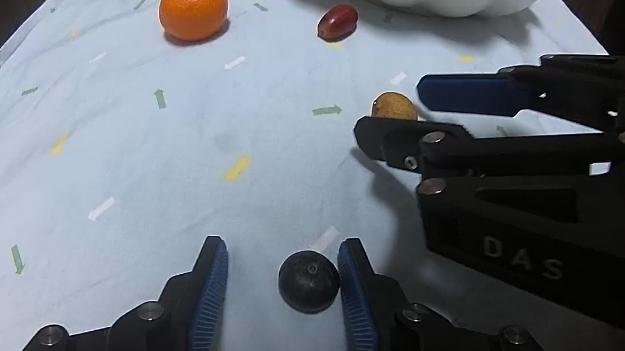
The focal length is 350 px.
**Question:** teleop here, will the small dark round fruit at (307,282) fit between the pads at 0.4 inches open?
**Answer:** nope

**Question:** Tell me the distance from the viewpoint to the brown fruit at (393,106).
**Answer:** roughly 6.0 inches

